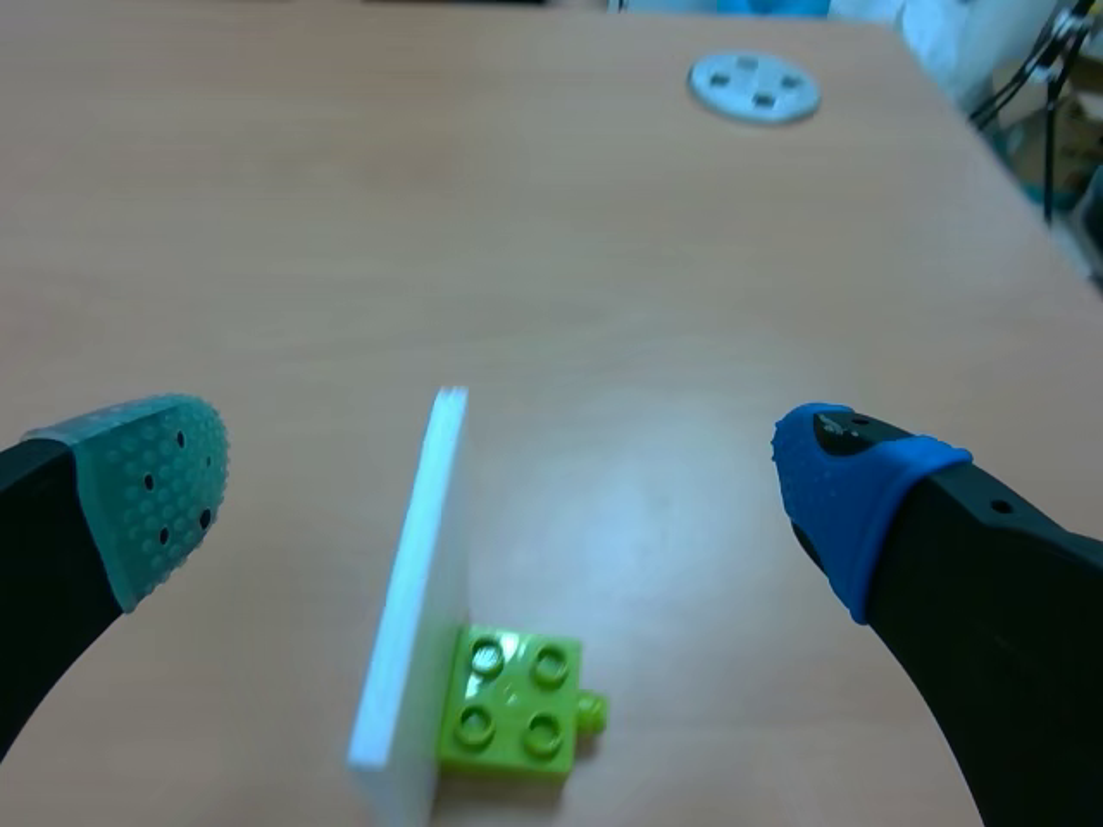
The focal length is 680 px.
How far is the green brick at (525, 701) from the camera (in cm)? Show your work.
Physical size ≈ 3.5 cm
Edges: (515, 779), (534, 634)
Size in pixels = √((534 - 515)² + (779 - 634)²) = 146 px
Depth = focal length · physical size / size in pixels = 680 · 3.5 / 146 = 16.3 cm
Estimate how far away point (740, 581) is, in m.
0.214
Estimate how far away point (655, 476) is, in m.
0.234
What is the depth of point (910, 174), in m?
0.348
